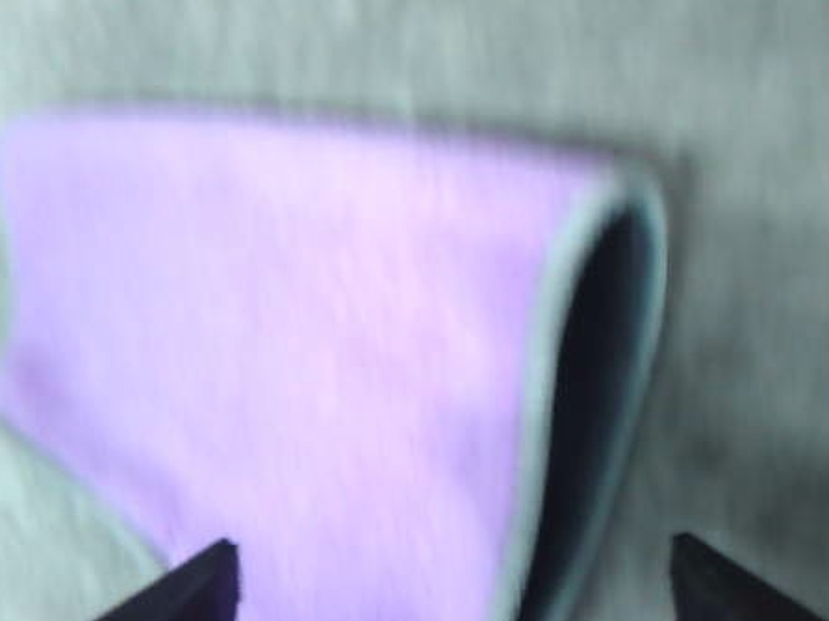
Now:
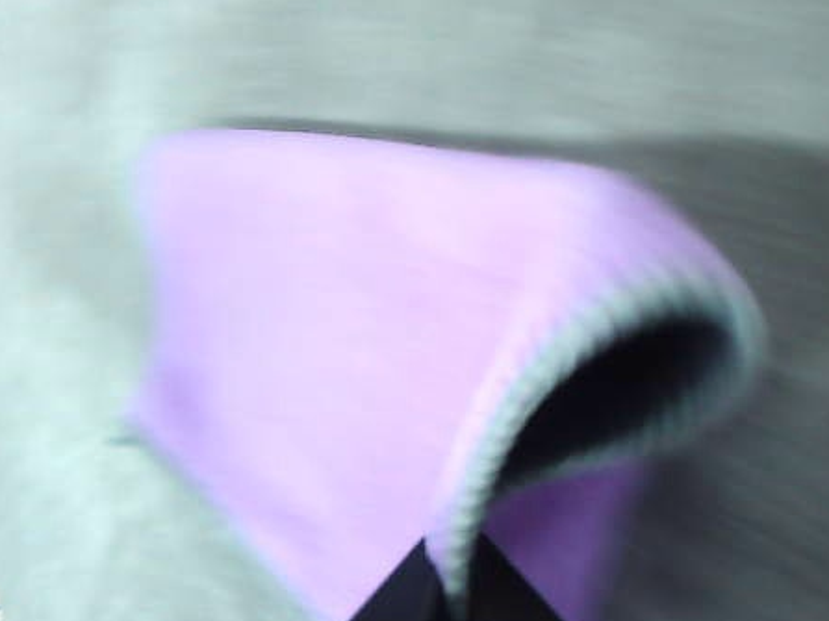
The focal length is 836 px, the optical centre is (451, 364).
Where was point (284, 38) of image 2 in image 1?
[136, 23]
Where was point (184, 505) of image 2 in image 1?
[46, 489]
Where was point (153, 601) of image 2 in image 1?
[15, 591]
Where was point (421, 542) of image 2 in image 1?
moved
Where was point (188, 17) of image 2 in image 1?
[36, 7]
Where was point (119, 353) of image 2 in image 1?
out of view
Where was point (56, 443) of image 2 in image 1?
out of view
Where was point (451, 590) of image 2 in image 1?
on the gripper
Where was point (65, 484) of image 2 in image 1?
out of view
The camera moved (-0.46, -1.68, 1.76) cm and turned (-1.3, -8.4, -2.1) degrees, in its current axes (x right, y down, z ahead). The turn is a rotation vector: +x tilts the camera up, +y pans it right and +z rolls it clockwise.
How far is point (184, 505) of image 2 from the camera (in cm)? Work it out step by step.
In image 1: (46, 489)
Lens distortion: small
With the camera's turn undone = (46, 489) rotated by (1.3, 8.4, 2.1) degrees = (186, 451)
Disparity in y = 451 − 505 = -54 px
Pixels from centre = 451 − 364 = 87 px
Depth = (focal length × move down − pixels from centre × move ahead) ÷ disparity = (836 × (-1.68) − 87 × 1.76) ÷ (-54) = (-1404.48 − 153.12) ÷ (-54) = -1557.6 ÷ (-54) = 28.8 cm
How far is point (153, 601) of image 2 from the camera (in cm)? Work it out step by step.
In image 1: (15, 591)
Lens distortion: small
With the camera's turn undone = (15, 591) rotated by (1.3, 8.4, 2.1) degrees = (156, 545)
Disparity in y = 545 − 601 = -56 px
Pixels from centre = 545 − 364 = 181 px
Depth = (focal length × move down − pixels from centre × move ahead) ÷ disparity = (836 × (-1.68) − 181 × 1.76) ÷ (-56) = (-1404.48 − 318.56) ÷ (-56) = -1723.04 ÷ (-56) = 30.8 cm
